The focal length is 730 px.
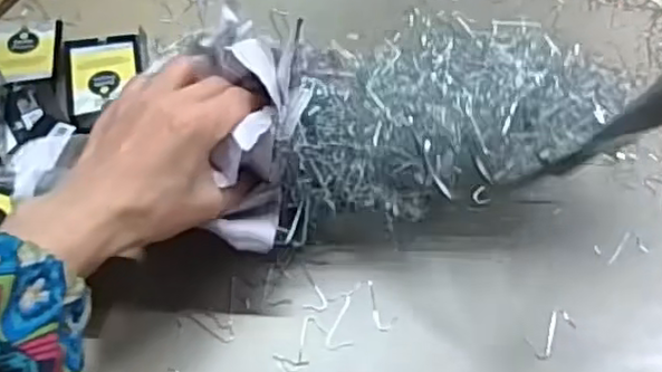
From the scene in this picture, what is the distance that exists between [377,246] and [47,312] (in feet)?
0.748

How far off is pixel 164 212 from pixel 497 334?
21.8cm

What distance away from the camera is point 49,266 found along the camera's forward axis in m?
0.332

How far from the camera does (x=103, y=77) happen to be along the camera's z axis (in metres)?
0.536

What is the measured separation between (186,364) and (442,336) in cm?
15.5

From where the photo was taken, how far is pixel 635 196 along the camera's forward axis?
511 mm

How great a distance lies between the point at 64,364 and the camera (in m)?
0.324

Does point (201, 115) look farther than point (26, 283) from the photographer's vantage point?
Yes

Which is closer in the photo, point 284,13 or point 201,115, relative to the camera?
point 201,115

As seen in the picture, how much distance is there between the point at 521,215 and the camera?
506 millimetres

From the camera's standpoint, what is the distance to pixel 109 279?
46.8cm

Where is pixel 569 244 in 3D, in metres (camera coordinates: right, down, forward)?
(0.161, 0.038, 0.496)

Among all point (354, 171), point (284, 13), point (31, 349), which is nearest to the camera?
point (31, 349)

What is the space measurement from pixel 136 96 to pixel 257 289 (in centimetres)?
14.2

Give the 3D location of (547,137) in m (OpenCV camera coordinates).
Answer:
(0.128, -0.029, 0.431)

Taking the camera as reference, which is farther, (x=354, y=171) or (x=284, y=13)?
(x=284, y=13)

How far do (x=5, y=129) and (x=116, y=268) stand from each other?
128 millimetres

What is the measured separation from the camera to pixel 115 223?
0.370m

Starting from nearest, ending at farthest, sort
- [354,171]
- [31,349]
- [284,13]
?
[31,349] < [354,171] < [284,13]

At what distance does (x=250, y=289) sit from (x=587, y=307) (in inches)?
8.41

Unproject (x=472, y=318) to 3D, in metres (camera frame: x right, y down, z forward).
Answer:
(0.089, 0.082, 0.466)

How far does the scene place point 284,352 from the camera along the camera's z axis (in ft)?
1.469

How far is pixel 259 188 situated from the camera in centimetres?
44.6
